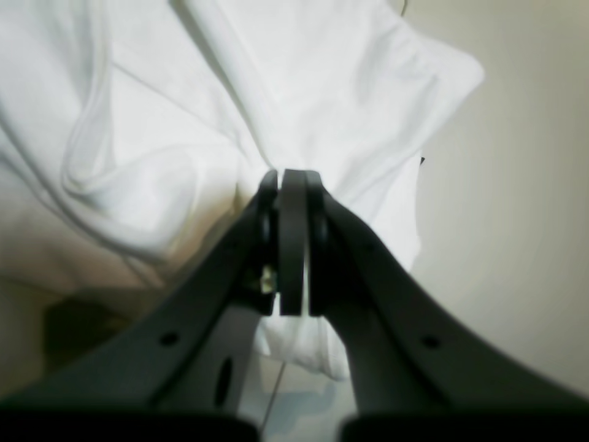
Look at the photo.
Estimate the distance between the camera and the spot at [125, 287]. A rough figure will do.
around 16 centimeters
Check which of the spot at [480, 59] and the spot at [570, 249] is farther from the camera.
the spot at [570, 249]
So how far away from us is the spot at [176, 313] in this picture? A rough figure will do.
around 6 centimeters
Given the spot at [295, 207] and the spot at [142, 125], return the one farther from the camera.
the spot at [142, 125]
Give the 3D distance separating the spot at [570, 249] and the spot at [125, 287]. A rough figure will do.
around 31 centimeters
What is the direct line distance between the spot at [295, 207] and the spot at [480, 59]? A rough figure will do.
around 20 centimeters
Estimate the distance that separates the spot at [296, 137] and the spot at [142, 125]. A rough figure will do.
around 8 centimeters
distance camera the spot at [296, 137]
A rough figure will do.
around 18 centimeters
